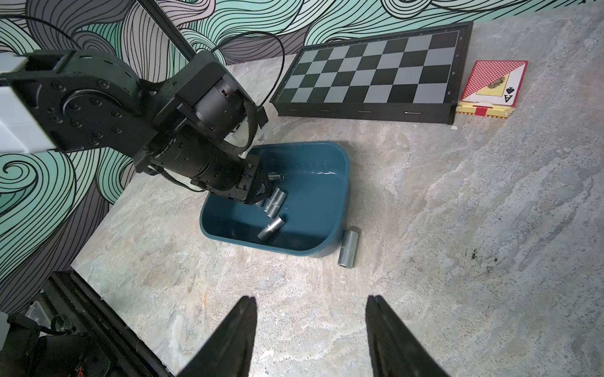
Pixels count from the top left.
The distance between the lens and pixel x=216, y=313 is 33.1 cm.
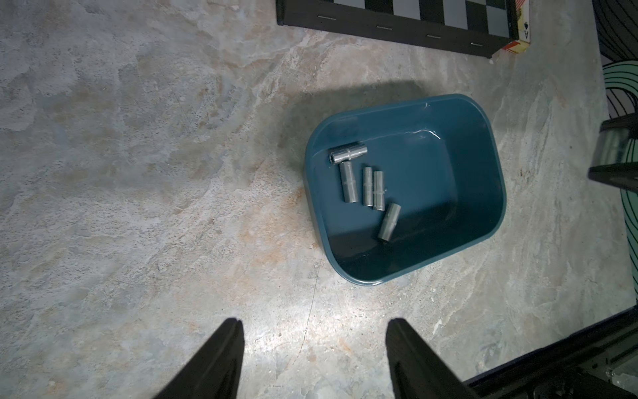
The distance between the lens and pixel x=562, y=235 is 39.3 cm.
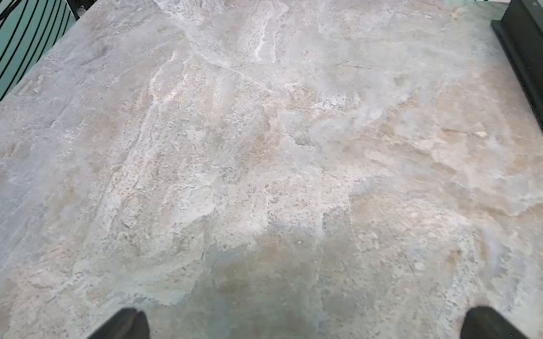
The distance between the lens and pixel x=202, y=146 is 24.5 cm.
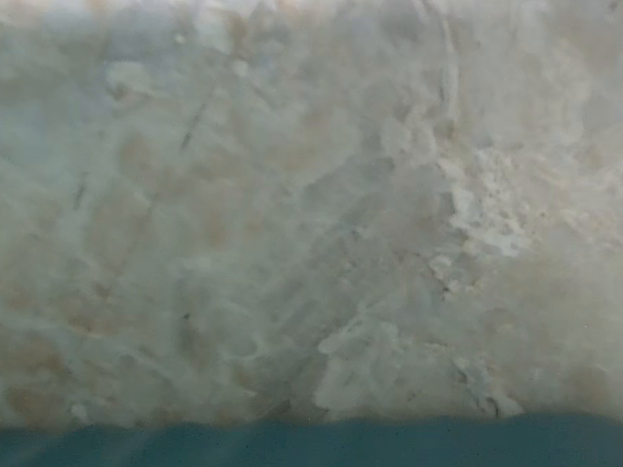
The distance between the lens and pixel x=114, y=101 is 8.6 cm.
